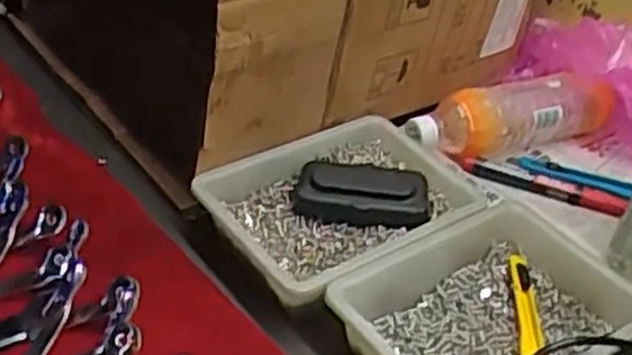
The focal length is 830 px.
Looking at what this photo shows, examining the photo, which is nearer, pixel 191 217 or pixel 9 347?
pixel 9 347

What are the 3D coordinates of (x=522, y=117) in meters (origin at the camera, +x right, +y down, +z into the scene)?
(0.195, -0.057, 0.799)

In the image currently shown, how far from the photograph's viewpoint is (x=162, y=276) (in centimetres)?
63.8

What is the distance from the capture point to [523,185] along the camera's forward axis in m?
0.784

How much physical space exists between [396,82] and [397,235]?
17.2 cm

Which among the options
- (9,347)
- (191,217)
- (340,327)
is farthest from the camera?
(191,217)

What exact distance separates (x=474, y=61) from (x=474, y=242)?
0.792 ft

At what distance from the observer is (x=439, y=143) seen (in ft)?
2.568

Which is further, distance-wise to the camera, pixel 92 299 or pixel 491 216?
pixel 491 216

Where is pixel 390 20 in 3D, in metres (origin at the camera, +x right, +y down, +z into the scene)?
(0.063, -0.133, 0.706)

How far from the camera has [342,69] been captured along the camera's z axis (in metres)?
0.704

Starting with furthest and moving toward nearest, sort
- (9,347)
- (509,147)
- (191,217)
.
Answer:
(509,147), (191,217), (9,347)

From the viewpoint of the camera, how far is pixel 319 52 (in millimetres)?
677

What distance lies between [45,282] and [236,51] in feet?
0.715

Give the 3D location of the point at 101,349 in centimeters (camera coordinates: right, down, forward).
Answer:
(-14.1, 11.4, 54.9)

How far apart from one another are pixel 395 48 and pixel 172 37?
599 mm

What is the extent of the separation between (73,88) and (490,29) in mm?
419

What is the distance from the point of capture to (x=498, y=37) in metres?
0.843

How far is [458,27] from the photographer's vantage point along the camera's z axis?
785 millimetres

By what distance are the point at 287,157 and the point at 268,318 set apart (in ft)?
0.467

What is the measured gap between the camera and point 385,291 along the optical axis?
61.8cm

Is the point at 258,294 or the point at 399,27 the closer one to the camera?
the point at 258,294

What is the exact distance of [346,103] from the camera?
2.400 ft
